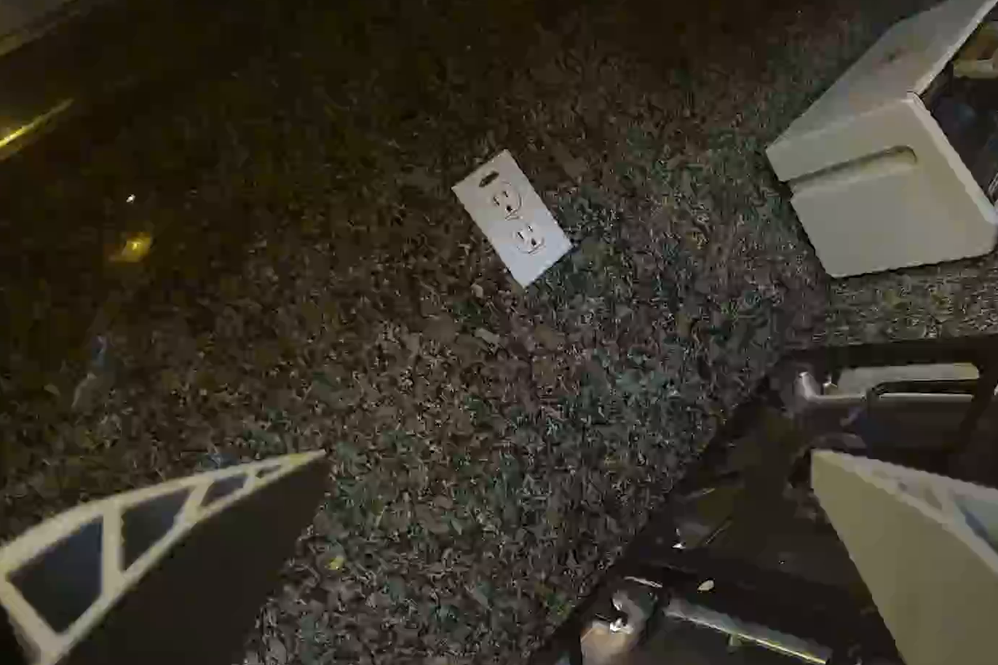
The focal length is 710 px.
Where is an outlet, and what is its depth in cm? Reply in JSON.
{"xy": [506, 206], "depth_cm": 64.8}
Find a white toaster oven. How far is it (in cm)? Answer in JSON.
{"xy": [907, 161], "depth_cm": 68.5}
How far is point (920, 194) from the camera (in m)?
0.695
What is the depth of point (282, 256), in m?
0.543
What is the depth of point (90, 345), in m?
0.467
